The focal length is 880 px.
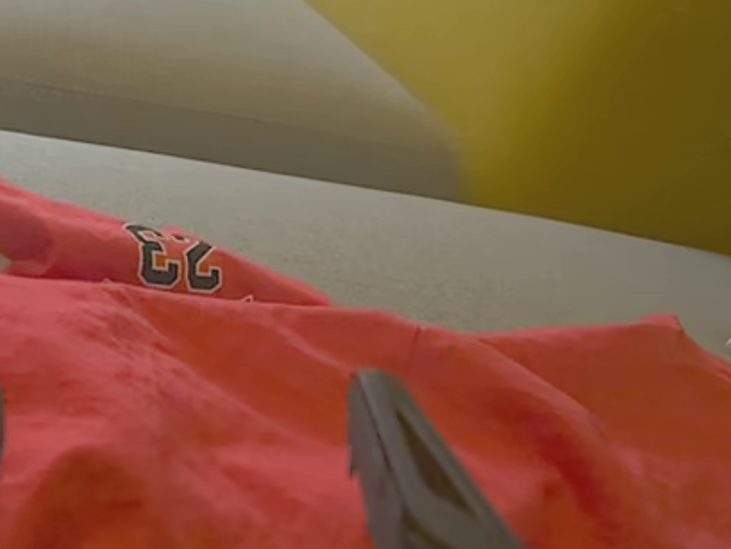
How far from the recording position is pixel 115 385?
0.20m

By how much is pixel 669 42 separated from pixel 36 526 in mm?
739

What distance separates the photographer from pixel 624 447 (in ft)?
1.10

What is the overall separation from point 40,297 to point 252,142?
482mm

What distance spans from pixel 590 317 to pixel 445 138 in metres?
0.43

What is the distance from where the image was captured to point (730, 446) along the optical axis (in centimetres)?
36.0

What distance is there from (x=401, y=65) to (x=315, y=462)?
819 mm

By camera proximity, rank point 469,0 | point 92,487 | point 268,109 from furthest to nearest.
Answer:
1. point 469,0
2. point 268,109
3. point 92,487

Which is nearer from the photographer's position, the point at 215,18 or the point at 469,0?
the point at 215,18

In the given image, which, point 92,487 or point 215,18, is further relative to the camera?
point 215,18

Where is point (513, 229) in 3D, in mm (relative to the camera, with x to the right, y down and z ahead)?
(83, -26, 544)

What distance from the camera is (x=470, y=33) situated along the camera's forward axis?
3.019 feet

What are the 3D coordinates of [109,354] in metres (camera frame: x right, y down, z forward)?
(-0.063, 0.021, 0.213)

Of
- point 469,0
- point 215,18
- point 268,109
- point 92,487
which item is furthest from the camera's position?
point 469,0

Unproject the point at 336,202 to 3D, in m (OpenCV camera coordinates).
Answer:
(-0.016, -0.037, 0.472)

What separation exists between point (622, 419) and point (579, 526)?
7.5cm

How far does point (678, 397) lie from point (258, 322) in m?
0.18

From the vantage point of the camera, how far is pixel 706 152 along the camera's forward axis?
85.3 cm

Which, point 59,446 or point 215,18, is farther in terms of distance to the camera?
point 215,18

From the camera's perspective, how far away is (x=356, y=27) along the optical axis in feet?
3.61

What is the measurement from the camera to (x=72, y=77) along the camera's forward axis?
0.60 meters

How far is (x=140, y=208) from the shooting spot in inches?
14.78

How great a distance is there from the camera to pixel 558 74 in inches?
32.39
